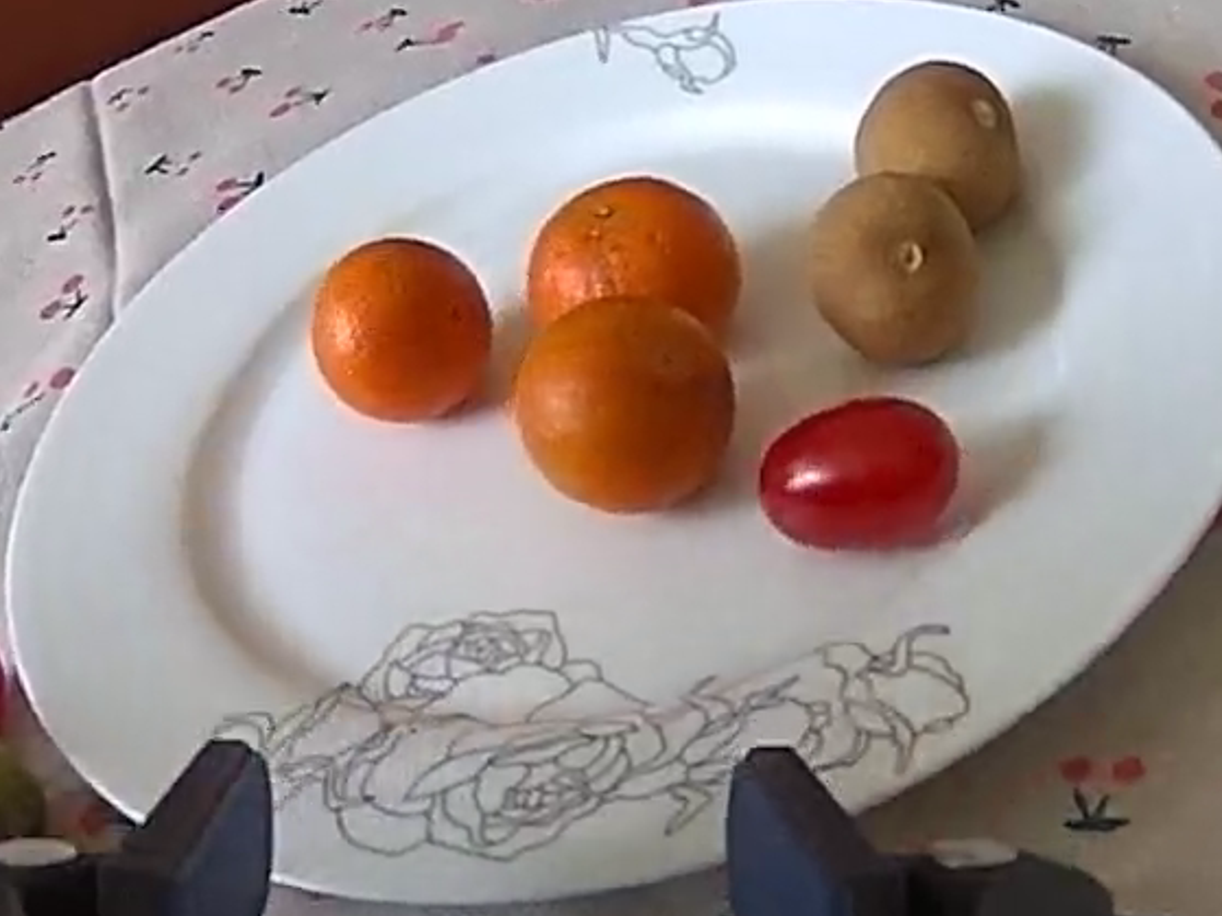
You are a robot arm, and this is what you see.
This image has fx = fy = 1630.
[request] Is the cherry tomato @ (868, 473) under 0.5 inches wide? True or false?
[reply] False.
[request] The white plate @ (492, 689) stays put; if you carried the kiwi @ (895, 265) there, would you move it right or left across the image?
[reply] left
[request] To get the white plate @ (492, 689) over to the cherry tomato @ (868, 473), would it have to go right or left in the image?
[reply] right
[request] To put the kiwi at the cherry tomato @ (868, 473), which way in the frame must it move? Answer with up or down.
[reply] down
[request] Estimate the width of the kiwi: is it above 0.4 inches? True or false?
[reply] True.
[request] Relative to the photo, should the cherry tomato @ (868, 473) be pushed down or up so it arrives at the white plate @ (492, 689)?
[reply] down
